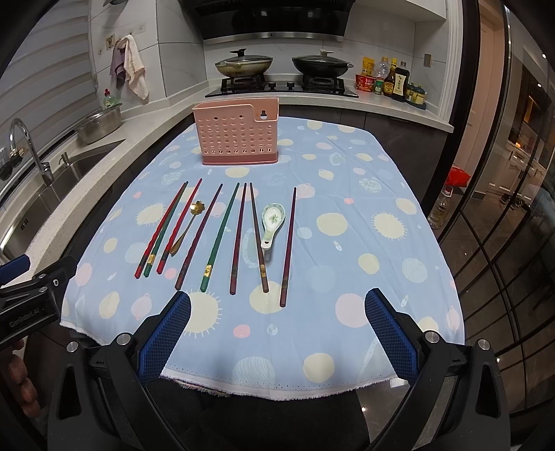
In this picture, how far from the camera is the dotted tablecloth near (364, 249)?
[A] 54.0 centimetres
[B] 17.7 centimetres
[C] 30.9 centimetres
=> [C] 30.9 centimetres
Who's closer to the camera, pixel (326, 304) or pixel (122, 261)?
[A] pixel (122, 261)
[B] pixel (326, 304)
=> [B] pixel (326, 304)
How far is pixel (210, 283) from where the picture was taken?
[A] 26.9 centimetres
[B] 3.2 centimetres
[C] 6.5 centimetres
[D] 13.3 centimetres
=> [A] 26.9 centimetres
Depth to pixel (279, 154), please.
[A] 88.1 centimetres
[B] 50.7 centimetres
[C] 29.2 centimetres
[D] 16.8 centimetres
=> [B] 50.7 centimetres
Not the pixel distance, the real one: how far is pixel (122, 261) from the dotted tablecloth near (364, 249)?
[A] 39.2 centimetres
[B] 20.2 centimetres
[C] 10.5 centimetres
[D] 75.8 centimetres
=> [A] 39.2 centimetres
